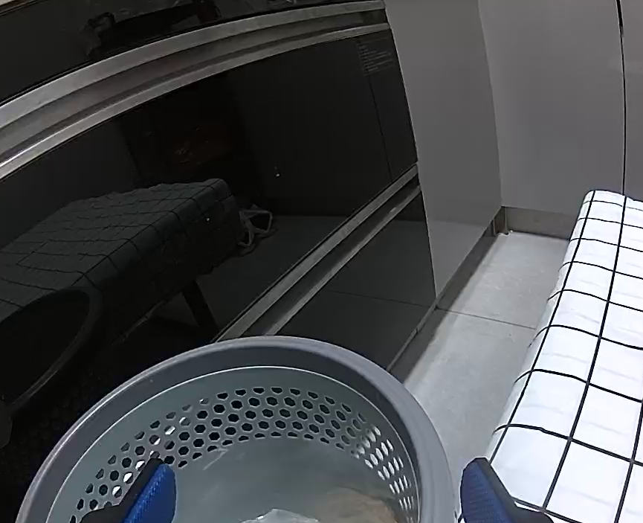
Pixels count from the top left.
Work out how far point (x=71, y=441) is from the camera's viewpoint. Measure in cm.
26.6 cm
camera to point (x=276, y=403) distance pls
Measure in cm.
32.7 cm
Need depth of point (x=328, y=464) from the camera. Measure in cm.
33.3 cm
How far apart, point to point, are point (x=470, y=63) and point (x=122, y=27), in cm?
83.6 cm
What depth does the camera see point (x=460, y=417) at, in cm?
75.4 cm
How do point (x=628, y=425) and point (x=470, y=63) compare, which is closer to the camera?
point (x=628, y=425)
